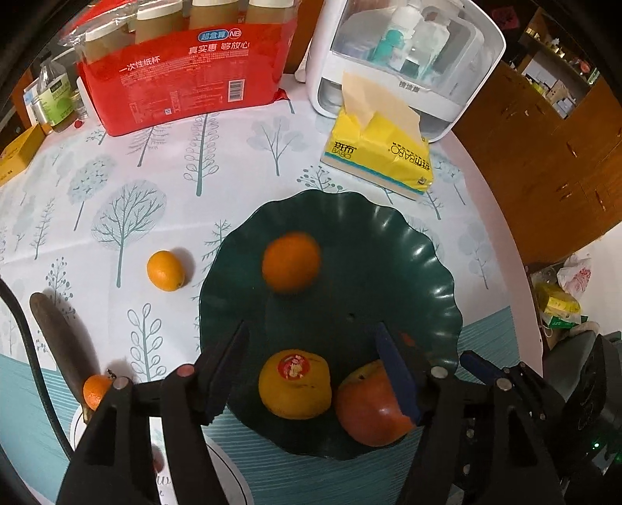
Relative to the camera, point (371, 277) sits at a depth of 22.5 cm.
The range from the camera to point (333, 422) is 16.2 cm.
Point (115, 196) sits 20.3 cm from the camera.
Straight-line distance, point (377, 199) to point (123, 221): 29.3 cm.
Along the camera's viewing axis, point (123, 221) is 19.6 cm out.
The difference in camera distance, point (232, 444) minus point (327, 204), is -7.6 cm.
